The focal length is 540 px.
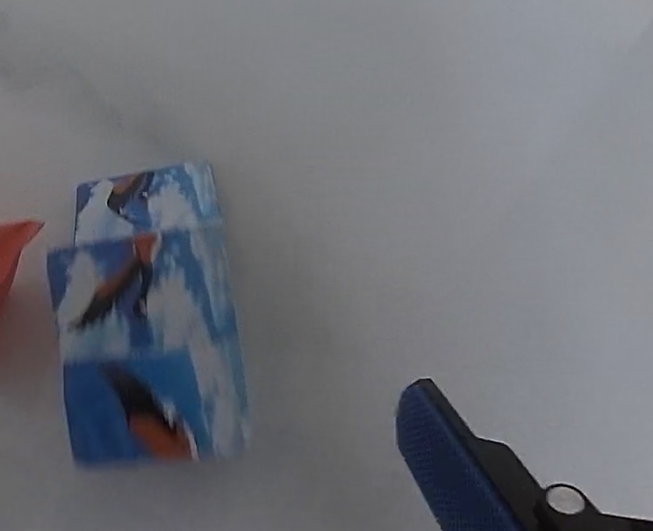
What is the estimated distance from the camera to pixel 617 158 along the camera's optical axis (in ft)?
0.718

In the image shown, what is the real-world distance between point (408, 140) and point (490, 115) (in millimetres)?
42

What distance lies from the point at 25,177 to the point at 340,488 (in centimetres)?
15.6

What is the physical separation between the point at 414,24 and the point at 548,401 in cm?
16.7

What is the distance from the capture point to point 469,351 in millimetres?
178

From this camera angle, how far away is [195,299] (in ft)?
0.440

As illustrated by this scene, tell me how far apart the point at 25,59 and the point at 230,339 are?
0.162 m

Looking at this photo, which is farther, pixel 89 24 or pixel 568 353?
pixel 89 24

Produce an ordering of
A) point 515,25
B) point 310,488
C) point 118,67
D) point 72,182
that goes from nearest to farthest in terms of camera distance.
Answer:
point 310,488
point 72,182
point 118,67
point 515,25

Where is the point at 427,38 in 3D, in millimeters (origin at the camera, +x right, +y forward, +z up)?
(50, 226, 99)

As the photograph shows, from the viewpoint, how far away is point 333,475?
0.517 ft

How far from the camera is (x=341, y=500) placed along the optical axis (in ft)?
0.509

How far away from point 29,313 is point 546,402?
0.590 ft

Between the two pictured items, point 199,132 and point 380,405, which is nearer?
point 380,405

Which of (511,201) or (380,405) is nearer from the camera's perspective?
(380,405)

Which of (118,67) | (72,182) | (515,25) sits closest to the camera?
(72,182)

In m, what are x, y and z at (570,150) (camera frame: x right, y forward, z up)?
(0.108, 0.215, 0.046)

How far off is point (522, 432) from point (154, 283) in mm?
129

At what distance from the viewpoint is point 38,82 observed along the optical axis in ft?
0.633

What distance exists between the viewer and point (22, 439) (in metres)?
0.145

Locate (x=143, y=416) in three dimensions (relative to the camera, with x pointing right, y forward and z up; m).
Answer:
(-0.045, 0.128, -0.039)

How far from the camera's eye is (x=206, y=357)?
0.437ft

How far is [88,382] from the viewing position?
0.414 ft
